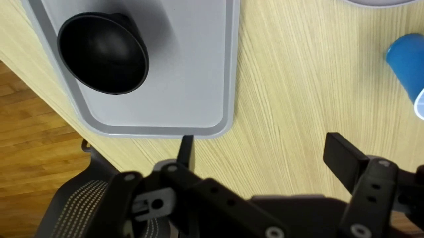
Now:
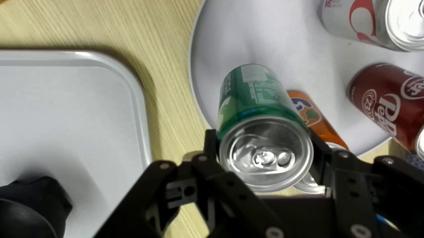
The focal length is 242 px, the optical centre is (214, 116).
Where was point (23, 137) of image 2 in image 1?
out of view
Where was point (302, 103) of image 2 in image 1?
out of view
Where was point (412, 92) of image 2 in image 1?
out of view
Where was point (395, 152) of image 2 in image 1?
out of view
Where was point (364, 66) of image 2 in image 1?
out of view
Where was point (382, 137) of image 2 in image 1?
out of view
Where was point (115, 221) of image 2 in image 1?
on the gripper
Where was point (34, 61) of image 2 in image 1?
out of view
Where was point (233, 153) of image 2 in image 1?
out of view
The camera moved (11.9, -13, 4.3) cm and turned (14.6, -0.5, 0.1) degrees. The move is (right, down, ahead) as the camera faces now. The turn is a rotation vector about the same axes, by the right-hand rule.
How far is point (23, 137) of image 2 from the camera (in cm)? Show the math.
In image 1: out of view, so can't triangulate
Depth by eye ≈ 32.1 cm
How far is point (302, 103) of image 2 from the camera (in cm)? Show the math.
In image 1: out of view, so can't triangulate
Depth by eye ≈ 24.4 cm
